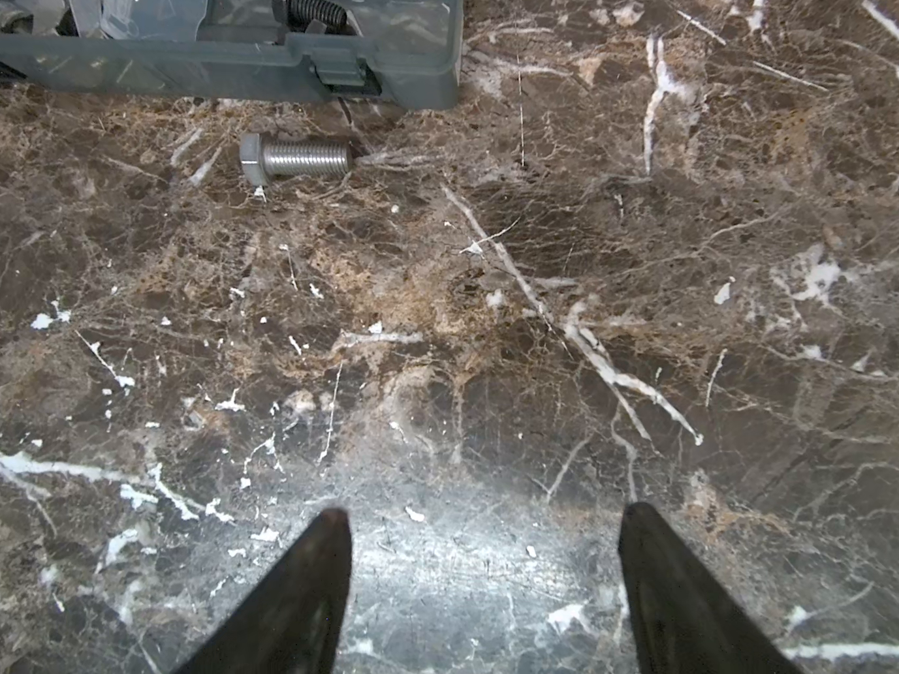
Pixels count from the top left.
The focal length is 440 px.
The silver screw seen at (272,158) lies ahead of the gripper tips, along the gripper axis, by fifteen centimetres.
The gap between the jaw tips and the black screw seen at (298,6) is about twenty-four centimetres.
The side-to-side move that centers the gripper on the silver screw seen at (272,158) is eleven centimetres to the left.
The TCP, moving up or down in the tool frame to center on the silver screw seen at (272,158), needs to go four centimetres up.
